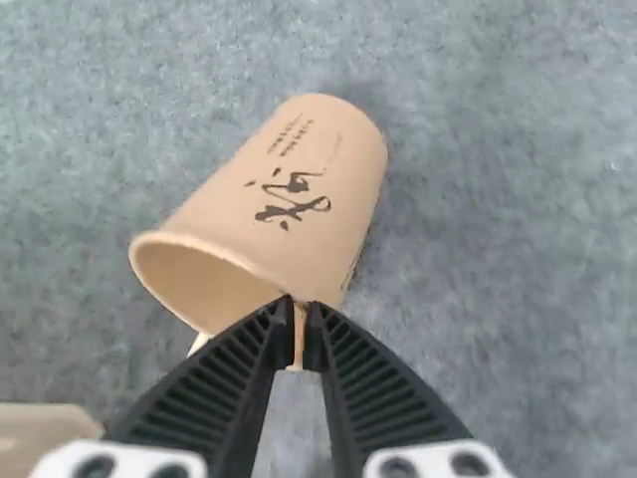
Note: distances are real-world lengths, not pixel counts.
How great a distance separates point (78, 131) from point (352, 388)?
0.219 metres

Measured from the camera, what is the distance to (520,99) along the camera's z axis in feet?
0.717

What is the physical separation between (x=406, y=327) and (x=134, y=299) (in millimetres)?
131

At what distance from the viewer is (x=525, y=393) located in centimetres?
19.5

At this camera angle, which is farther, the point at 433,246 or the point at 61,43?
the point at 61,43

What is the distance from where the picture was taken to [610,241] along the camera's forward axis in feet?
0.666

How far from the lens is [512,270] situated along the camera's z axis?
0.205 metres

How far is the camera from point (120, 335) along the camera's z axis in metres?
0.217

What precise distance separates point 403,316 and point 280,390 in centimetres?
6.6

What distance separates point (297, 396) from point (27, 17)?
26.2 cm

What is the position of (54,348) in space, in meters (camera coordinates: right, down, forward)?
(-0.133, 0.053, 0.219)

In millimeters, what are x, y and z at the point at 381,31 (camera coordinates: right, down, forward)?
(28, -107, 232)

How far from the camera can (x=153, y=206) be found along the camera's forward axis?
8.94 inches

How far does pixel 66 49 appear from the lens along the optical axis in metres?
0.250

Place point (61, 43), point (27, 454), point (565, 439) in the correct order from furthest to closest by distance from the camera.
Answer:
1. point (61, 43)
2. point (27, 454)
3. point (565, 439)

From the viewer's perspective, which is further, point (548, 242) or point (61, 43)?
point (61, 43)

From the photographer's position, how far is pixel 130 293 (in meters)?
0.220

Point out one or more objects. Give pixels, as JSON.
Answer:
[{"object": "brown paper cup", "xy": [275, 218]}]
